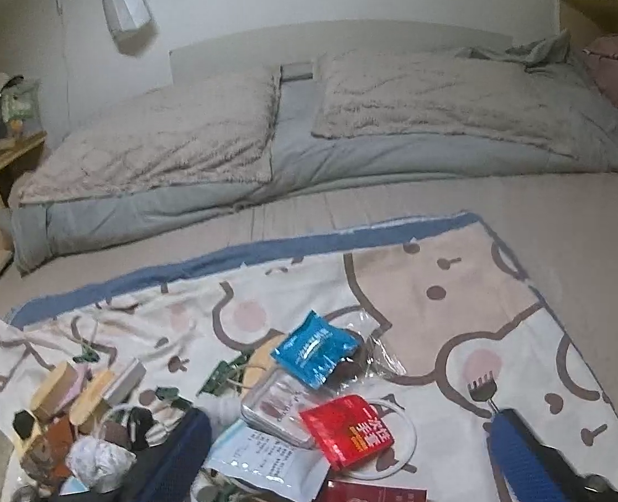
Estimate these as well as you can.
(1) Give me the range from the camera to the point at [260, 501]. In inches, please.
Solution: 8.1 inches
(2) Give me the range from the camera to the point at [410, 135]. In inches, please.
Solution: 28.3 inches
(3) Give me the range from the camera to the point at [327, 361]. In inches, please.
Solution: 12.1 inches
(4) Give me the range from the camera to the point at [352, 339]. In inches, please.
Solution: 12.4 inches
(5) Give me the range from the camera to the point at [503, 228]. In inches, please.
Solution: 20.2 inches
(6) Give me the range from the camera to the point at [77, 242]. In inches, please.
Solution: 27.2 inches
